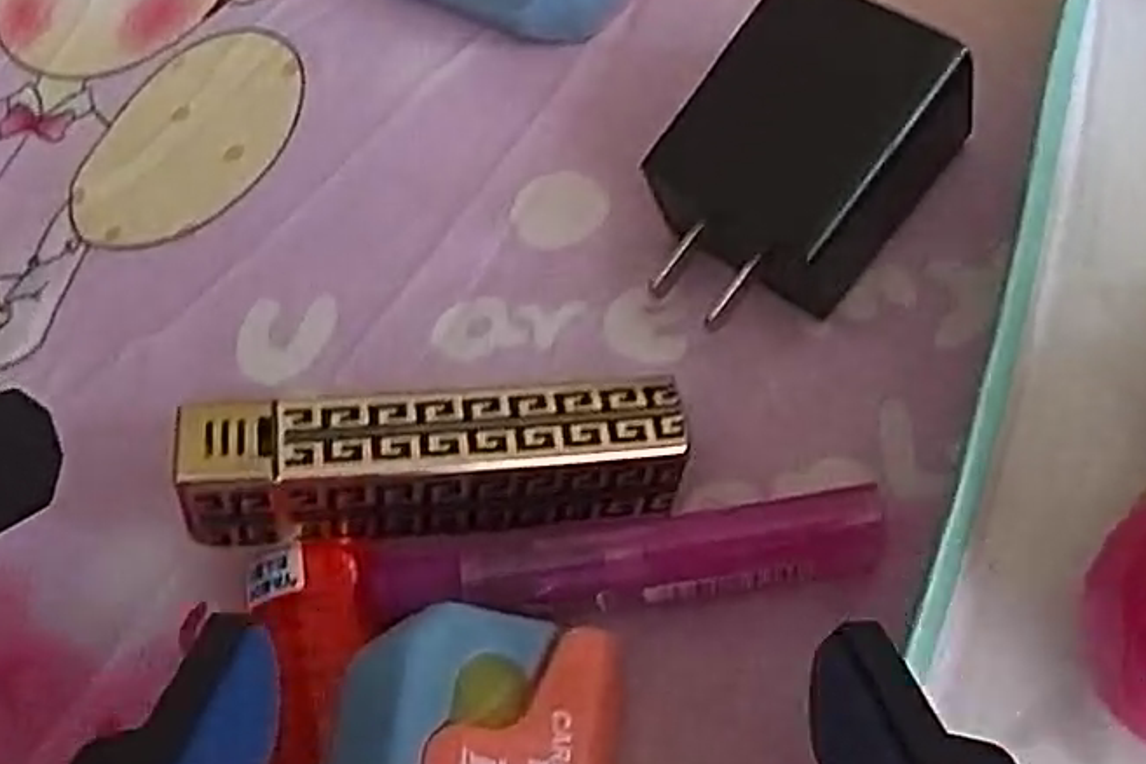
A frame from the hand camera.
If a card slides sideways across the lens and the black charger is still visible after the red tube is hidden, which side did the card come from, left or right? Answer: left
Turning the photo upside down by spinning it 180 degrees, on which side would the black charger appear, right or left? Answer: left
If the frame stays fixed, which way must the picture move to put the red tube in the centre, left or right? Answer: right
